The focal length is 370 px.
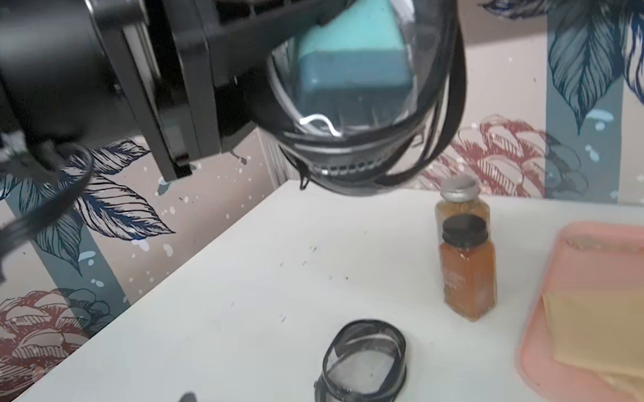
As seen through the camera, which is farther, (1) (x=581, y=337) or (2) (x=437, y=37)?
(1) (x=581, y=337)

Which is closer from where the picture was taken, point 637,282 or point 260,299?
point 637,282

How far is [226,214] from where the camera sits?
0.844m

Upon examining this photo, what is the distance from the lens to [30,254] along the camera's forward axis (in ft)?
1.727

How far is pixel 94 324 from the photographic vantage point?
61.8 centimetres

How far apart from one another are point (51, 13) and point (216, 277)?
57.4 centimetres

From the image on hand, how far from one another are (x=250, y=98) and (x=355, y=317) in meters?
0.398

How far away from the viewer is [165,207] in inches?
28.29

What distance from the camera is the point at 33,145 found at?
0.108 m

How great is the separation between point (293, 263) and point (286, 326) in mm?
134

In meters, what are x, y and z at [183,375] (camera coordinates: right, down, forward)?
(-0.181, 0.211, 0.461)

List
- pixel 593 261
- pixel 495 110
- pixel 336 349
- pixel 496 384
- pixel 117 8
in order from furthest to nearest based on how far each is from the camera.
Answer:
pixel 495 110 → pixel 593 261 → pixel 336 349 → pixel 496 384 → pixel 117 8

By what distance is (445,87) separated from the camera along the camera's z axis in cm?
14.7

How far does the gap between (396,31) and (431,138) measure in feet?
0.130

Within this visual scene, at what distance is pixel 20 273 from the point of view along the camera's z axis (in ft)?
1.694

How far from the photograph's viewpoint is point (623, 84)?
553 mm

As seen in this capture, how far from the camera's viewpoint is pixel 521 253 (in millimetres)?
531

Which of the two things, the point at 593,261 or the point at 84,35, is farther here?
the point at 593,261

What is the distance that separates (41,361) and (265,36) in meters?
0.674

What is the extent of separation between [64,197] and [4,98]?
1.27 inches

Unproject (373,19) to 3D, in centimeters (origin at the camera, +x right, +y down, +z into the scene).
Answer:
(1.8, -6.4, 14.5)

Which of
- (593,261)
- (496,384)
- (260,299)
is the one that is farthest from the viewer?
(260,299)

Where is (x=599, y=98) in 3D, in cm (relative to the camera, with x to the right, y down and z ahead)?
(37.4, -13.2, 57.4)
